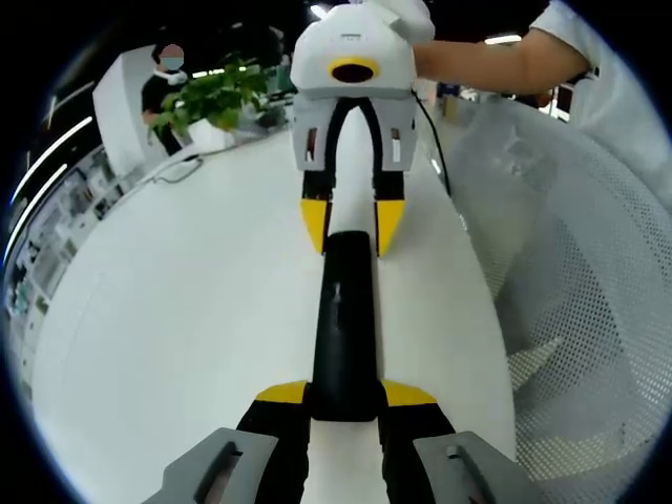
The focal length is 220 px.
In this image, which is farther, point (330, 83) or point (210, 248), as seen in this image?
point (210, 248)

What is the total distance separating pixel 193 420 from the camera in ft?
0.342

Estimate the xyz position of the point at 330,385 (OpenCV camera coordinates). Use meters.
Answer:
(-0.009, 0.064, 0.110)

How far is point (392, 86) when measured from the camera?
0.106 m

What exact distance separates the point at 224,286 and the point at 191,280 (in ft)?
0.162

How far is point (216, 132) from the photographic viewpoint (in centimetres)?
48.3

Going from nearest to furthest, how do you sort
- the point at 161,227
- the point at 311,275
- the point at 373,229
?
the point at 311,275 → the point at 373,229 → the point at 161,227

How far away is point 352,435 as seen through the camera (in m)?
0.104

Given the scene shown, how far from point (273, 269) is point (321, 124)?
0.421 ft

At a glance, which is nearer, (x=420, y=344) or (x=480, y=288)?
(x=420, y=344)

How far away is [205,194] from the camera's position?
1.068ft

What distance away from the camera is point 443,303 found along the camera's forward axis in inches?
6.16

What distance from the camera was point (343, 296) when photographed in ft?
0.483

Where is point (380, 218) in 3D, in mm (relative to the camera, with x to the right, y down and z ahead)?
(26, -39, 169)

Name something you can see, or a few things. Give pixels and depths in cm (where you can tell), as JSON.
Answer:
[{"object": "black remote", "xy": [344, 326], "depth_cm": 13.3}, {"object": "white table", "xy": [189, 315], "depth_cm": 16.4}, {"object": "potted plant", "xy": [215, 95]}, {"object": "cable", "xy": [190, 172]}]

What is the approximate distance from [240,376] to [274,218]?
17.7cm

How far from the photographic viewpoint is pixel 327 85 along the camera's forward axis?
107mm

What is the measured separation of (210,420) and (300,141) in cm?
21.2
